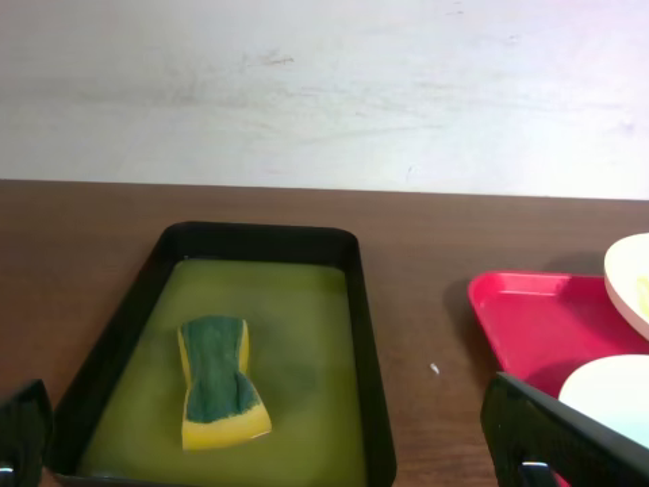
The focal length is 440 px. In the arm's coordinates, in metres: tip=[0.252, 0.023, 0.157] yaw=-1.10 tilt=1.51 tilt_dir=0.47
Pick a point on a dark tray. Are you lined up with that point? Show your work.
Dark tray: pixel (367, 365)
Spot straight below the gripper: below the image
Gap right in the image ~ 0.070 m
Gap up in the image ~ 0.156 m
Image right, in the arm's axes = (cos(yaw), sin(yaw)) = (cos(-1.10), sin(-1.10)) = (0.454, -0.891)
Image up, in the arm's axes = (-sin(yaw), cos(yaw)) = (0.891, 0.454)
Move = gap right * image right + gap up * image up = 0.070 * (0.454, -0.891) + 0.156 * (0.891, 0.454) = (0.171, 0.008) m
New position = tip + move = (0.252, 0.023) + (0.171, 0.008) = (0.423, 0.031) m
Length of the move = sqrt(0.171**2 + 0.008**2) = 0.171 m
Lined up (within 0.02 m)? 0.171 >= 0.02, so no
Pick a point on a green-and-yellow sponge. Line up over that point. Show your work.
Green-and-yellow sponge: pixel (222, 383)
Spot straight below the gripper: below the image
Gap right in the image ~ -0.028 m
Gap up in the image ~ 0.135 m
Image right, in the arm's axes = (cos(yaw), sin(yaw)) = (cos(-1.10), sin(-1.10)) = (0.454, -0.891)
Image up, in the arm's axes = (-sin(yaw), cos(yaw)) = (0.891, 0.454)
Move = gap right * image right + gap up * image up = -0.028 * (0.454, -0.891) + 0.135 * (0.891, 0.454) = (0.108, 0.086) m
New position = tip + move = (0.252, 0.023) + (0.108, 0.086) = (0.360, 0.109) m
Length of the move = sqrt(0.108**2 + 0.086**2) = 0.138 m
Already lined up (within 0.02 m)? 0.138 >= 0.02, so no
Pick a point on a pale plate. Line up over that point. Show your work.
Pale plate: pixel (634, 394)
Spot straight below the gripper: below the image
Gap right in the image ~ 0.259 m
Gap up in the image ~ 0.145 m
Image right, in the arm's axes = (cos(yaw), sin(yaw)) = (cos(-1.10), sin(-1.10)) = (0.454, -0.891)
Image up, in the arm's axes = (-sin(yaw), cos(yaw)) = (0.891, 0.454)
Move = gap right * image right + gap up * image up = 0.259 * (0.454, -0.891) + 0.145 * (0.891, 0.454) = (0.247, -0.165) m
New position = tip + move = (0.252, 0.023) + (0.247, -0.165) = (0.499, -0.142) m
Length of the move = sqrt(0.247**2 + (-0.165)**2) = 0.297 m
Already lined up (within 0.02 m)? 0.297 >= 0.02, so no
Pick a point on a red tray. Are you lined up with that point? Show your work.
Red tray: pixel (533, 325)
Spot straight below the gripper: below the image
Gap right in the image ~ 0.229 m
Gap up in the image ~ 0.223 m
Image right, in the arm's axes = (cos(yaw), sin(yaw)) = (cos(-1.10), sin(-1.10)) = (0.454, -0.891)
Image up, in the arm's axes = (-sin(yaw), cos(yaw)) = (0.891, 0.454)
Move = gap right * image right + gap up * image up = 0.229 * (0.454, -0.891) + 0.223 * (0.891, 0.454) = (0.303, -0.103) m
New position = tip + move = (0.252, 0.023) + (0.303, -0.103) = (0.555, -0.080) m
Length of the move = sqrt(0.303**2 + (-0.103)**2) = 0.320 m
Lined up (within 0.02 m)? 0.320 >= 0.02, so no
